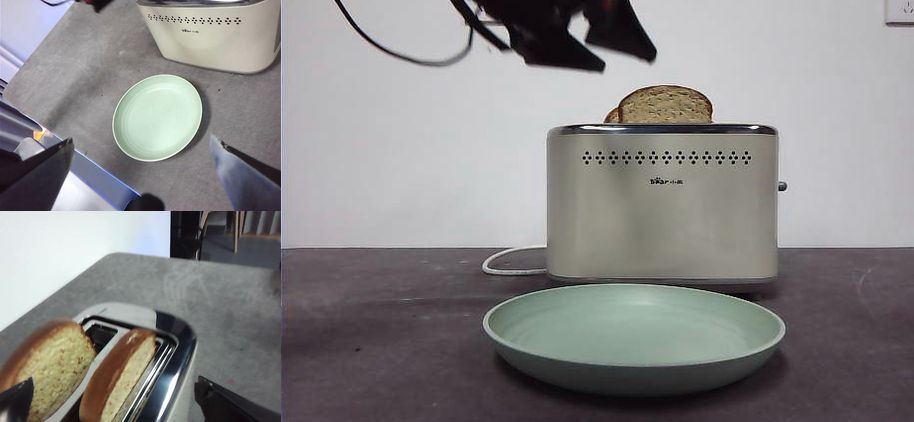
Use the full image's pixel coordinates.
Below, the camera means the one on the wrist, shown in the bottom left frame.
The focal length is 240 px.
how much do we shift the wrist sideways to center the fingers on the toaster at <175, 368>
=> 5.6 centimeters right
Question for the scene: gripper goes 4 centimeters ahead in its facing direction — is the toaster at <175, 368> still beyond it? (yes/no)
=> Yes
